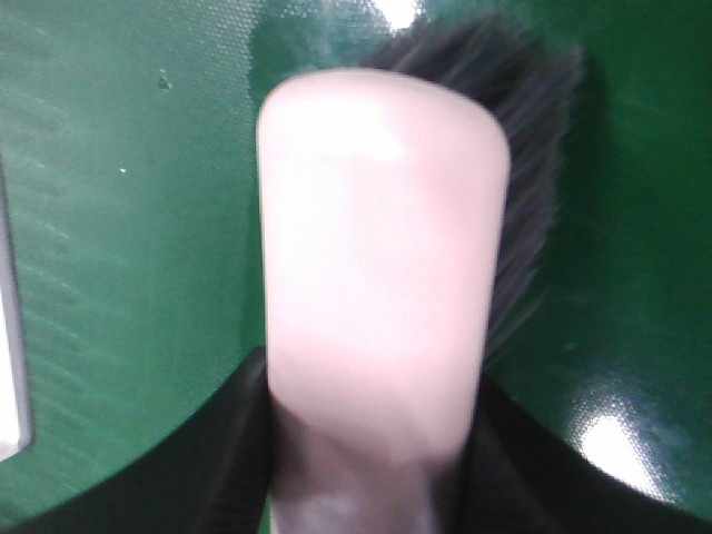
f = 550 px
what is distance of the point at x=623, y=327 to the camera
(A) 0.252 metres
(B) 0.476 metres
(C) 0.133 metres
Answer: C
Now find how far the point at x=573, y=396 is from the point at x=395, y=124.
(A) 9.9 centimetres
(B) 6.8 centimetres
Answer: A
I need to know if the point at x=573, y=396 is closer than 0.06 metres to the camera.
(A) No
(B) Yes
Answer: A
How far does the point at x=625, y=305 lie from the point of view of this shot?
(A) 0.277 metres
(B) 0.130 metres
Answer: B
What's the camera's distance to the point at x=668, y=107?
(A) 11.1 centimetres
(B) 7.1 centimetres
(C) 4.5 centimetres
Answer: A
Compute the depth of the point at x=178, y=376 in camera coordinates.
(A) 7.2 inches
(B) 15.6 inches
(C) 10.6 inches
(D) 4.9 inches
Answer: A
